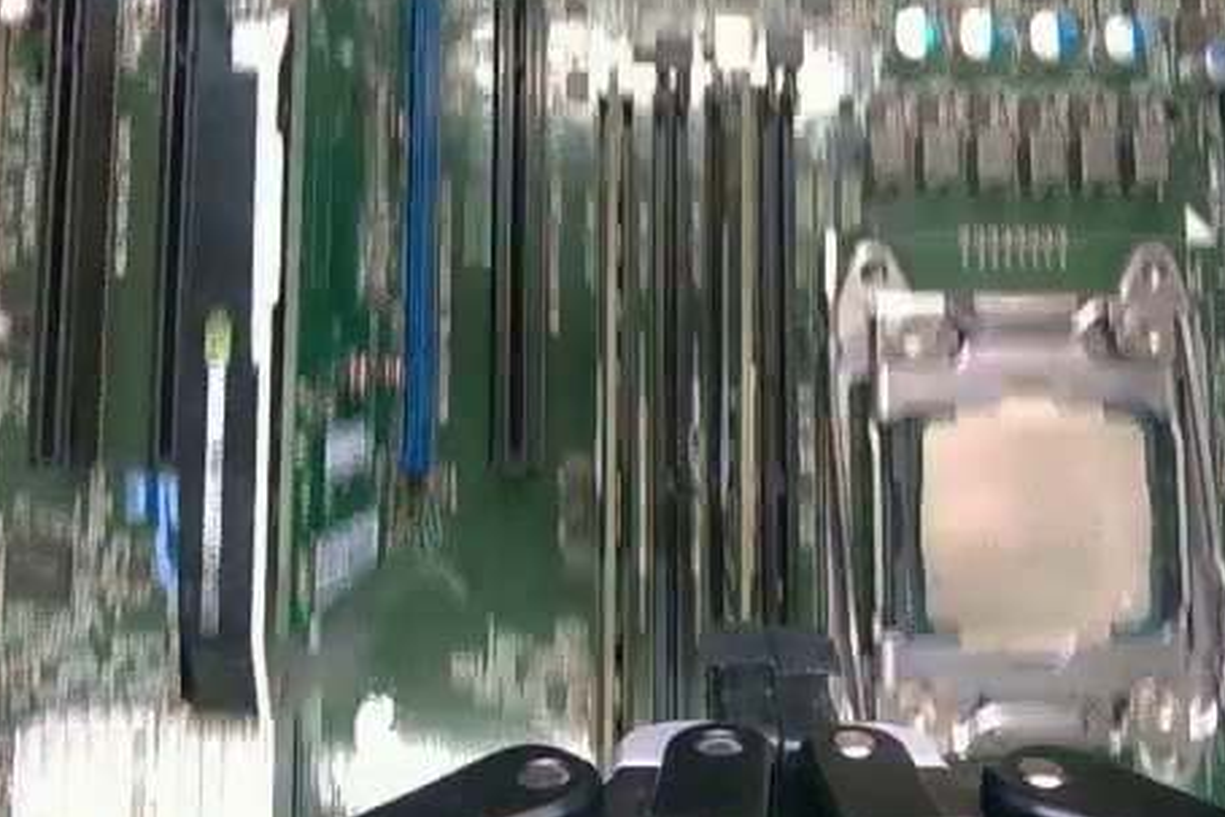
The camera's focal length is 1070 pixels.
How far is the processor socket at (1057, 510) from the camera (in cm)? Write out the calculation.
Real size: about 7.4 cm
Edges: (834, 506), (1223, 513)
Size in the image = sqrt((1223 - 834)^2 + (513 - 506)^2) = 389 px
Depth = focal length * real size / size in the image = 1070 * 7.4 / 389 = 20.4 cm
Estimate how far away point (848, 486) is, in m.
0.200
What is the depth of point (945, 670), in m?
0.195
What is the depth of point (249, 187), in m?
0.133
